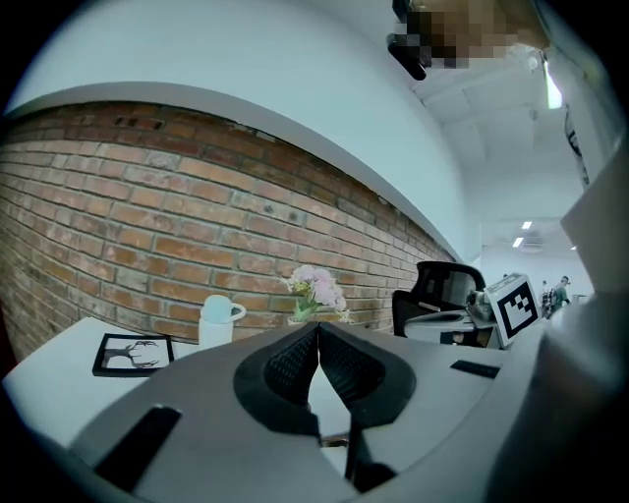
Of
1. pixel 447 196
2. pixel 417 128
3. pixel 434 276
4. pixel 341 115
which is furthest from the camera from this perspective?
pixel 447 196

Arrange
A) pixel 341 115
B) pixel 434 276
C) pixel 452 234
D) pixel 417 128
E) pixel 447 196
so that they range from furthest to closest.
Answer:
pixel 452 234 > pixel 447 196 > pixel 417 128 > pixel 434 276 > pixel 341 115

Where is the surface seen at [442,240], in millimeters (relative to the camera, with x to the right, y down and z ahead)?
(1025, -83, 979)

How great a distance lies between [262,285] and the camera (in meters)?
0.434

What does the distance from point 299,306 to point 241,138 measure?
551mm

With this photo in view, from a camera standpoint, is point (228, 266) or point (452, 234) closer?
point (228, 266)

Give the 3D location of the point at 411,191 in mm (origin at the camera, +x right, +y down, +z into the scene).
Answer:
(456, -283, 608)

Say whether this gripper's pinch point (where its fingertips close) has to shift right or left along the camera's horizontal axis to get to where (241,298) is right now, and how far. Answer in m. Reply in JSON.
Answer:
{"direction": "left", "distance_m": 0.227}

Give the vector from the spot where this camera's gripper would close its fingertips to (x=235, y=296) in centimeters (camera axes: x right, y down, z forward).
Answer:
(-24.1, 8.0, 28.3)

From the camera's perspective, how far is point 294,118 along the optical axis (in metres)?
0.318

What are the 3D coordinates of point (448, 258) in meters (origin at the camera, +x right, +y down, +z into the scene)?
(1.623, 0.103, 1.450)

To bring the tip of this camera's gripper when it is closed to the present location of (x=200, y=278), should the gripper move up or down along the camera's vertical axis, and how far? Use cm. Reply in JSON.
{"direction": "down", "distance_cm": 2.4}

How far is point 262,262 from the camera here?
1.423ft

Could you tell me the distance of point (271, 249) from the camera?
17.58 inches

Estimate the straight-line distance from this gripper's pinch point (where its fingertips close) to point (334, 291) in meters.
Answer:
0.293

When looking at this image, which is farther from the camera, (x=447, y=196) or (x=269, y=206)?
(x=447, y=196)

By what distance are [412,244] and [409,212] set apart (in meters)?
0.279

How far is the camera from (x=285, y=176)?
18.06 inches

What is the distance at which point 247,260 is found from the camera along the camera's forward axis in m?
0.410

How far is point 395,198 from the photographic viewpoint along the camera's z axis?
624mm

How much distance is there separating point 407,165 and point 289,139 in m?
0.555

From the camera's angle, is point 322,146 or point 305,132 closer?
point 305,132

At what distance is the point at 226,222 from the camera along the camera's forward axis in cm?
37.9

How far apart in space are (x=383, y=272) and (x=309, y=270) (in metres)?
0.520

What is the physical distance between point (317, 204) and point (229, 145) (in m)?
0.353

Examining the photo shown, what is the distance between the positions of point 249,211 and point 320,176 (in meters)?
0.296

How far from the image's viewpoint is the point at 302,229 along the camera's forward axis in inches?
19.55
